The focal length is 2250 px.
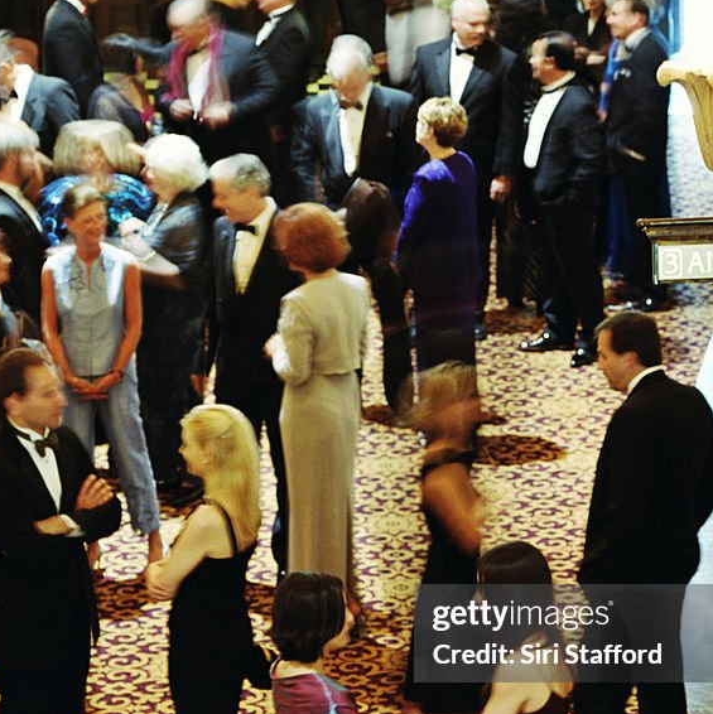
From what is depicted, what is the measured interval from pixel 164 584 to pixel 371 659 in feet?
7.42

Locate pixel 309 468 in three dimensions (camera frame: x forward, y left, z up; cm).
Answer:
(836, 17, -41)

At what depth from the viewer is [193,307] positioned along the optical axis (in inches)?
376

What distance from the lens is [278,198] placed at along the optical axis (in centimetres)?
1164

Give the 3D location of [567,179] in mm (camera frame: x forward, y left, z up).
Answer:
(11511, -1069, 900)

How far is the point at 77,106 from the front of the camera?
1168 centimetres

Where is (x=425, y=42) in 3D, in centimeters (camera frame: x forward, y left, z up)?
(1272, -39, 177)

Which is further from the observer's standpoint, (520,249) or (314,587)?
(520,249)

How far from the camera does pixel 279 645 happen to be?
589cm

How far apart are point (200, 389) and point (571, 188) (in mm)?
2633

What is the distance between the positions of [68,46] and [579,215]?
3.04 meters

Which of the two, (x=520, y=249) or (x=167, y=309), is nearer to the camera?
(x=167, y=309)

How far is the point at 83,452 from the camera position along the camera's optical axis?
7097 millimetres

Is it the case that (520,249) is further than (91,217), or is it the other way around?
(520,249)

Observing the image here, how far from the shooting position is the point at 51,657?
6875 mm

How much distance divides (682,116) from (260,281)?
10086 mm

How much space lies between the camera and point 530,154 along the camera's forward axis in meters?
11.7

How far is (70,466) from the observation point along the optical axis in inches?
279

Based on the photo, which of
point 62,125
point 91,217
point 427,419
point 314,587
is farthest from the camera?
point 62,125

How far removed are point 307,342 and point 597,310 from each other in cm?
404

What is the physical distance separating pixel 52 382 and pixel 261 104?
5.35 m

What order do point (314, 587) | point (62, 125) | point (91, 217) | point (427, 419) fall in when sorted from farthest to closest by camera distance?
point (62, 125) > point (91, 217) > point (427, 419) > point (314, 587)

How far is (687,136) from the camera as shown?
684 inches
